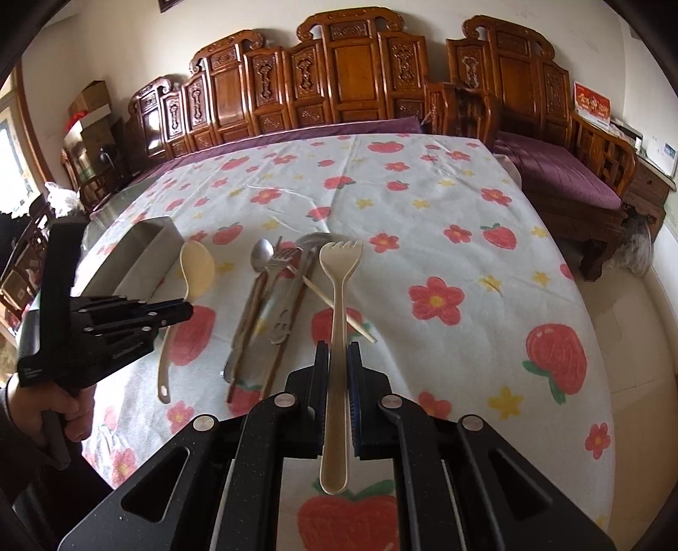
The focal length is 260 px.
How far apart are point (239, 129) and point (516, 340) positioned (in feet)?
5.045

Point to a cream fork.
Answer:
(339, 296)

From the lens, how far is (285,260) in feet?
0.916

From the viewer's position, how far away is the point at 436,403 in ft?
0.573

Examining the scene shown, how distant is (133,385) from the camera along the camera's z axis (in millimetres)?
211

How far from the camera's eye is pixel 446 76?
851 millimetres

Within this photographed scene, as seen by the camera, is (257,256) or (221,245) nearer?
(257,256)

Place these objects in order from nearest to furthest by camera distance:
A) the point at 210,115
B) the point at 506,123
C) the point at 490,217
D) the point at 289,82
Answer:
the point at 490,217 → the point at 506,123 → the point at 289,82 → the point at 210,115

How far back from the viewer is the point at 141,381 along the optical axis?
0.701ft

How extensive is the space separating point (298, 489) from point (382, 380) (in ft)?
0.426

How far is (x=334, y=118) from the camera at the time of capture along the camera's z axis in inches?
42.90

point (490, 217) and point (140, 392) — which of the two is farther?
point (490, 217)

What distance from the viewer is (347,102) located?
3.374 ft

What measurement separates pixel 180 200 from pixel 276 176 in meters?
0.243

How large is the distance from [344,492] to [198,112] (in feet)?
5.829

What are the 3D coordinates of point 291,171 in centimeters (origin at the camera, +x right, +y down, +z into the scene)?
(-9.1, -22.7, 47.7)

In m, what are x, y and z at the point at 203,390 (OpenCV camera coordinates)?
(-0.124, 0.097, 0.205)

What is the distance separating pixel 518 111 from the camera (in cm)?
81.5
